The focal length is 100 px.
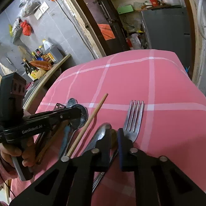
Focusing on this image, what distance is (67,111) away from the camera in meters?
0.166

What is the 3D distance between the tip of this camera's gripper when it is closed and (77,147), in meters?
0.065

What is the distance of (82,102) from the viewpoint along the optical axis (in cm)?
19.6

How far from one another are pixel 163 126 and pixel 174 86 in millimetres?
62

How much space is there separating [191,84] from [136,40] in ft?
4.641

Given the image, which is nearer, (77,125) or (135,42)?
(77,125)

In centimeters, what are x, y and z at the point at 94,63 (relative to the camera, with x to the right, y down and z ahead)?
(-2.6, -11.6, 26.6)

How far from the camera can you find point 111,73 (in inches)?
7.64

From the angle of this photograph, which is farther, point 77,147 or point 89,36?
point 89,36

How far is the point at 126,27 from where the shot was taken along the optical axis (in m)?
1.325

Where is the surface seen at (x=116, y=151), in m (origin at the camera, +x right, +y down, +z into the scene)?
(0.015, 0.057, 0.103)

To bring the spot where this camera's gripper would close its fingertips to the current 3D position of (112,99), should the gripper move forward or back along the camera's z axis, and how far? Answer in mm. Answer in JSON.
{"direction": "forward", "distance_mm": 31}

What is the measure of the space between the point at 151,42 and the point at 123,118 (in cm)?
90.8

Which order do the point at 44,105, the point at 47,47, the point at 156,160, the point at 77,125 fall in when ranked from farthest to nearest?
1. the point at 47,47
2. the point at 44,105
3. the point at 77,125
4. the point at 156,160

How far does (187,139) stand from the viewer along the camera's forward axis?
68mm

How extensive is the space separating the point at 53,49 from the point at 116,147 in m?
0.795

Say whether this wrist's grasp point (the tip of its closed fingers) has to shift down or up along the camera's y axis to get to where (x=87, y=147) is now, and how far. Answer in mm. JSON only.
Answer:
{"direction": "down", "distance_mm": 20}

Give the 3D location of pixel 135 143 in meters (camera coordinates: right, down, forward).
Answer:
(0.036, 0.047, 0.101)

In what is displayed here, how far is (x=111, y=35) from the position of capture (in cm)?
114.4

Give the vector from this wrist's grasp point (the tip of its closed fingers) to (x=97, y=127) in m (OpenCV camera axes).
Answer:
(-0.021, -0.005, 0.016)

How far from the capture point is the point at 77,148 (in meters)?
0.141

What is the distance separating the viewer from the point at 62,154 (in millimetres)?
143

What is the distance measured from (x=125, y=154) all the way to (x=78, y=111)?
127mm

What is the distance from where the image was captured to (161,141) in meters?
0.085

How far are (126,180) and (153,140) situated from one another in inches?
2.04

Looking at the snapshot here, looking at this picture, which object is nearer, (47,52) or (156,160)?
(156,160)

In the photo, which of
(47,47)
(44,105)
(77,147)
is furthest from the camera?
(47,47)
